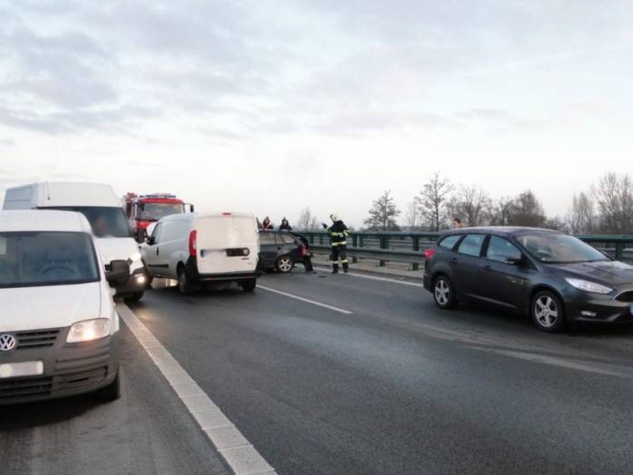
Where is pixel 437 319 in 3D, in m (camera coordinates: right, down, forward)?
(1.96, 1.33, 9.79)

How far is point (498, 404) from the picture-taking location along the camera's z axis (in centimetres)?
519

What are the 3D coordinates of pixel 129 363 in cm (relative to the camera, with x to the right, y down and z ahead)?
(-212, 143, 680)

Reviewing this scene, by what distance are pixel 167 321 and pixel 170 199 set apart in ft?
52.4

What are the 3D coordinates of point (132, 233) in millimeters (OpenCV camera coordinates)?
(-3887, -83, 12695)

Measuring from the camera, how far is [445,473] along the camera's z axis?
3.73 meters

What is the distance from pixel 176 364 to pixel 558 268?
552 cm

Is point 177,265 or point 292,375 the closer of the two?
point 292,375

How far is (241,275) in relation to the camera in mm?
13939

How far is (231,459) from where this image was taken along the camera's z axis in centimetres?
393

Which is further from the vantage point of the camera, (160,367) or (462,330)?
(462,330)

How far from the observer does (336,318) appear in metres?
9.98

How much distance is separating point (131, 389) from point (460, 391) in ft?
10.2

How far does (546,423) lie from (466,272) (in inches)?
227

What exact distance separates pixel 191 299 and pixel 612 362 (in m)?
8.67

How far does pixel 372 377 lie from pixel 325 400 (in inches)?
37.9

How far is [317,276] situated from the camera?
17987 mm

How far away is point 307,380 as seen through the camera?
600 centimetres

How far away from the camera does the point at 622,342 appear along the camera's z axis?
7.83 meters

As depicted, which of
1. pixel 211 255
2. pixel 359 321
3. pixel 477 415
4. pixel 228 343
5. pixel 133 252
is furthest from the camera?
pixel 211 255

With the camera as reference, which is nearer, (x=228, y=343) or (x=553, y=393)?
(x=553, y=393)

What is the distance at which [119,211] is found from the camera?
12940mm

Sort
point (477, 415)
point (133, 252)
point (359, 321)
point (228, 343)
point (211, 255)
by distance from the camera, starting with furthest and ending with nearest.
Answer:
point (211, 255), point (133, 252), point (359, 321), point (228, 343), point (477, 415)
